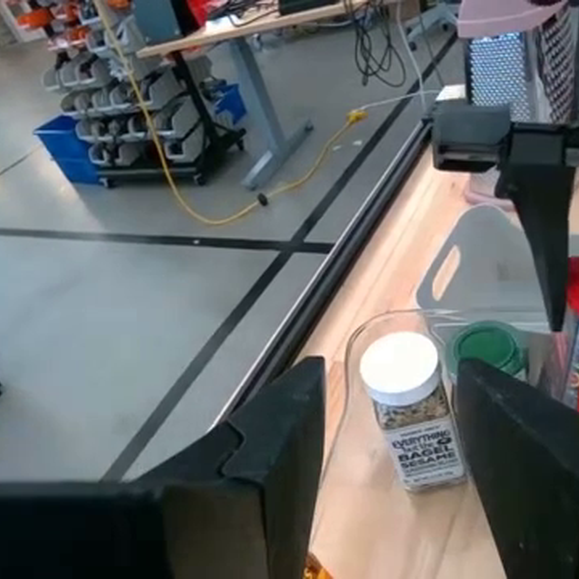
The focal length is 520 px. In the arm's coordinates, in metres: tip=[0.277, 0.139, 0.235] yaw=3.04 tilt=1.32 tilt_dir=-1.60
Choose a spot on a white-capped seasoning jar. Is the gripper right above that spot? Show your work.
White-capped seasoning jar: pixel (410, 409)
Going straight down, the gripper lands: below the image
Error right in the image ≈ -0.015 m
Error up in the image ≈ 0.121 m
Image right, in the arm's axes = (cos(yaw), sin(yaw)) = (cos(3.04), sin(3.04)) = (-0.995, 0.101)
Image up, in the arm's axes = (-sin(yaw), cos(yaw)) = (-0.101, -0.995)
Move = error right × image right + error up × image up = -0.015 × (-0.995, 0.101) + 0.121 × (-0.101, -0.995) = (0.003, -0.122) m
Target = tip + move = (0.277, 0.139) + (0.003, -0.122) = (0.280, 0.017) m
Length of the move = √(0.003² + (-0.122)²) = 0.122 m
Lined up (within 0.02 m)? 0.122 ≥ 0.02, so no
